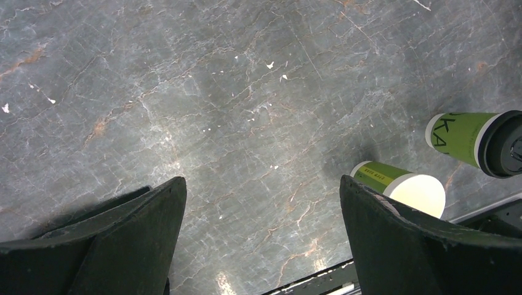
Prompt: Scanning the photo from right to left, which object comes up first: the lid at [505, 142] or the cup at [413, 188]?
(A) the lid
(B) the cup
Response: A

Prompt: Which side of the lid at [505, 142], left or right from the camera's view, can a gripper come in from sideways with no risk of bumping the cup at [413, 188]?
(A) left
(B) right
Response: B

